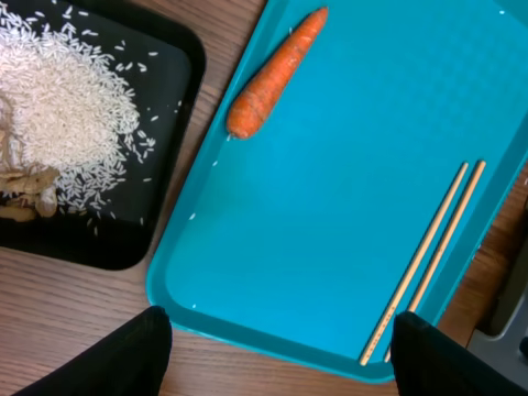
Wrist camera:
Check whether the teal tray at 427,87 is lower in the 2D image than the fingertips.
No.
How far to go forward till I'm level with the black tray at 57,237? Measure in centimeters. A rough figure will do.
17 cm.
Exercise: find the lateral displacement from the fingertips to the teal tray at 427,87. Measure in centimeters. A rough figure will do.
14 cm right.
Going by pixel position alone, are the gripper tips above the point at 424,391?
Yes.
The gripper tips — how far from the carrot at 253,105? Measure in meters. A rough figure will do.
0.21 m.
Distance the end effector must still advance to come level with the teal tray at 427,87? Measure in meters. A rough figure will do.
0.28 m.
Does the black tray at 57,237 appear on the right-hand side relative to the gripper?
No.
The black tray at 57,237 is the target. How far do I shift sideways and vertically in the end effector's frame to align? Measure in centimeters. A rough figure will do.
18 cm left, then 8 cm down.
